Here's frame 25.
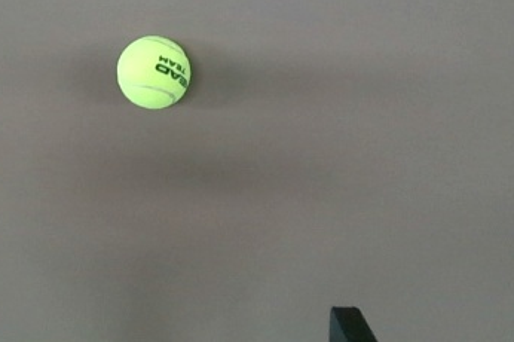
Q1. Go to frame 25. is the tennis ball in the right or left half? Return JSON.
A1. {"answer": "left"}

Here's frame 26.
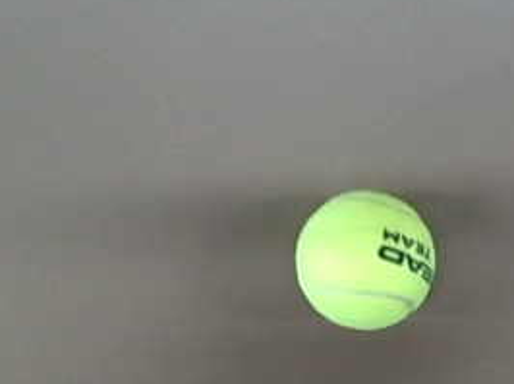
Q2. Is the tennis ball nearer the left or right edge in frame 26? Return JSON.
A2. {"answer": "right"}

